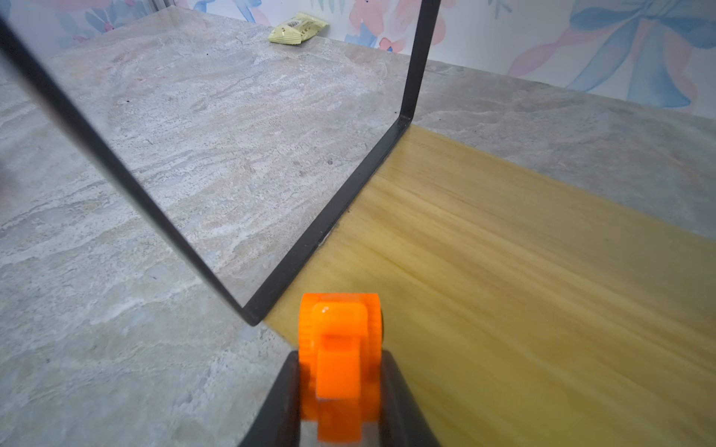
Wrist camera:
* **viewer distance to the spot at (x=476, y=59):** 0.335 m
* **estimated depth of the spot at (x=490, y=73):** 0.310 m
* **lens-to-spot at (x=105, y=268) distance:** 0.162 m
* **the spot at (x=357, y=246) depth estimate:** 0.158 m
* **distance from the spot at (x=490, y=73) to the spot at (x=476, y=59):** 0.041 m
